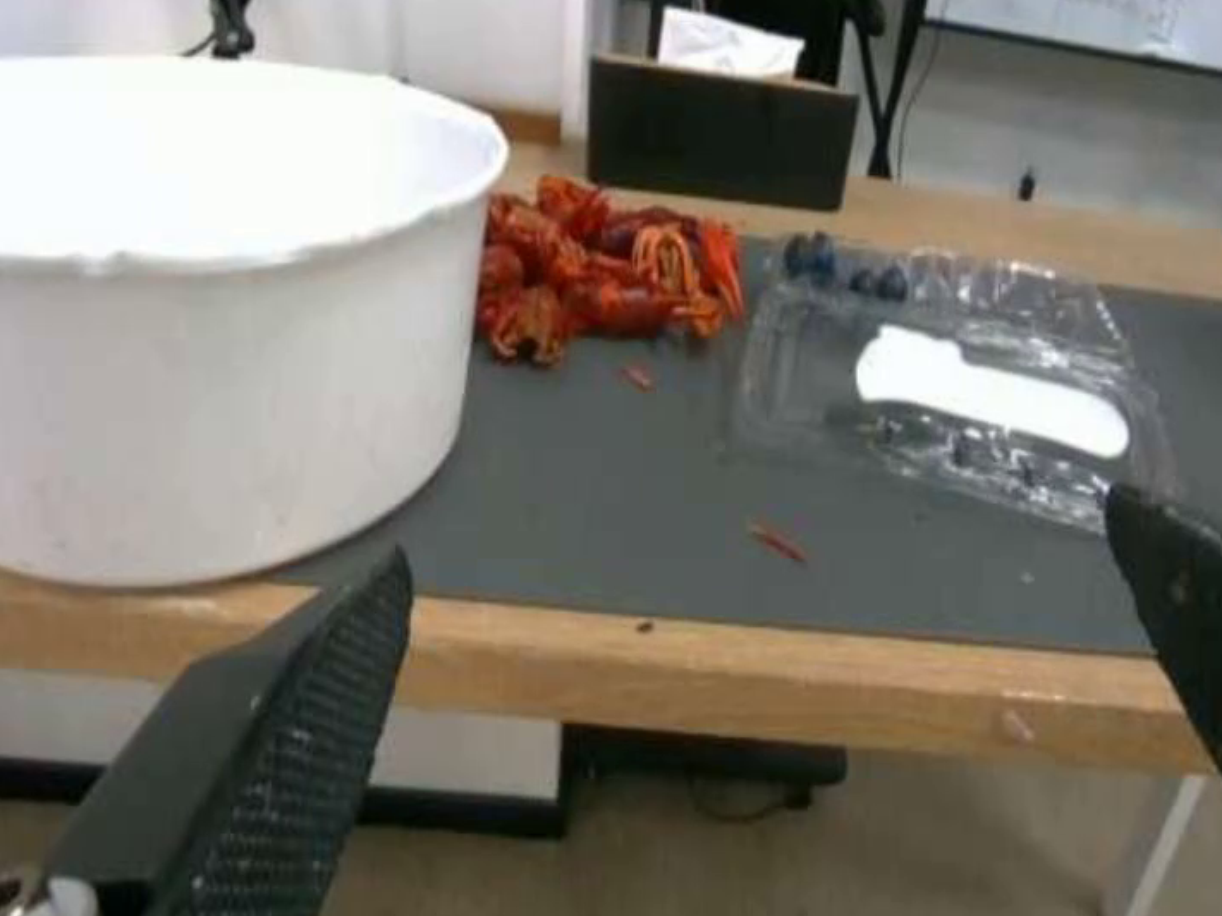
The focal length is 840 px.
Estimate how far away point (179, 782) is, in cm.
7.8
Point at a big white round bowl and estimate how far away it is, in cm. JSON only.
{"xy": [152, 293], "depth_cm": 21.1}
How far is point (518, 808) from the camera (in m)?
1.187
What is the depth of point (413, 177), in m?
0.381
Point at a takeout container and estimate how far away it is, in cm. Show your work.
Position in the image: (951, 382)
Endpoints: (750, 324), (1164, 423)
Apparent span = sqrt((1164 - 750)^2 + (423 - 324)^2) = 426 px
Actual span: about 20.3 cm
Depth = focal length * actual span / apparent span = 840 * 20.3 / 426 = 40.0 cm
